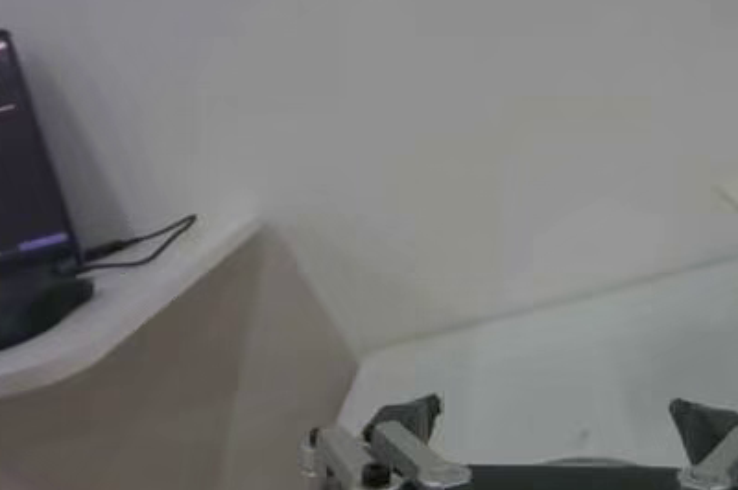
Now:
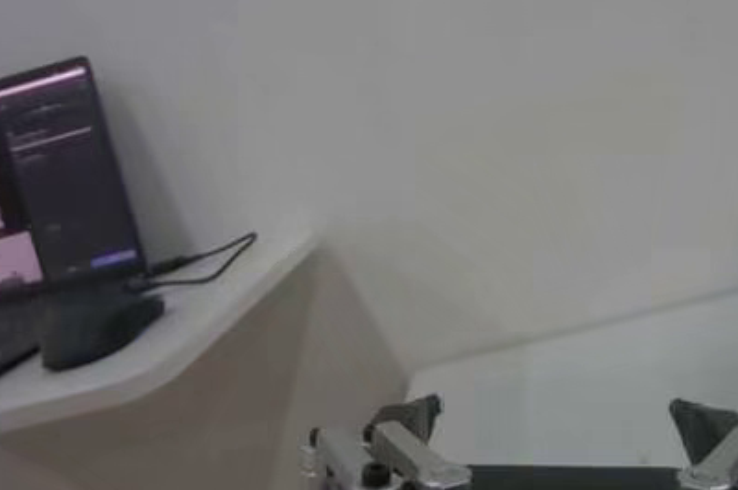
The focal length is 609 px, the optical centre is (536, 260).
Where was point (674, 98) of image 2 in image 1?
[618, 80]
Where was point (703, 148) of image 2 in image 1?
[647, 130]
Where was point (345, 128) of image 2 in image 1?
[287, 108]
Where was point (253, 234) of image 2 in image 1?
[192, 217]
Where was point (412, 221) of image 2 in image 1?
[357, 203]
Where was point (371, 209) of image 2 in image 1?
[315, 190]
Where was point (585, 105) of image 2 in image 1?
[530, 87]
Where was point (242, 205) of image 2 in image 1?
[181, 187]
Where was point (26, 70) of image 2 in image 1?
out of view
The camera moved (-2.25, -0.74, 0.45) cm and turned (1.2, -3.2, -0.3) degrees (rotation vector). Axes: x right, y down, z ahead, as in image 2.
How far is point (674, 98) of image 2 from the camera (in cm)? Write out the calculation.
Match in image 1: (618, 80)
Lens distortion: small
With the camera's turn undone = (618, 80) rotated by (-1.2, 3.2, 0.3) degrees = (653, 93)
Parallax in x = 653 - 674 = -21 px
Pixels from centre = 653 - 536 = 117 px
Depth = (focal length * move right - pixels from centre * move ahead) / parallax = (609 * (-2.25) - 117 * 0.45) / (-21) = (-1370.25 - 52.65) / (-21) = -1422.9 / (-21) = 67.8 cm
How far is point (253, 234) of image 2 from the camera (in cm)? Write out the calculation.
Match in image 1: (192, 217)
Lens distortion: small
With the camera's turn undone = (192, 217) rotated by (-1.2, 3.2, 0.3) degrees = (236, 229)
Parallax in x = 236 - 253 = -17 px
Pixels from centre = 236 - 536 = -300 px
Depth = (focal length * move right - pixels from centre * move ahead) / parallax = (609 * (-2.25) - (-300) * 0.45) / (-17) = (-1370.25 - (-135)) / (-17) = -1235.25 / (-17) = 72.7 cm
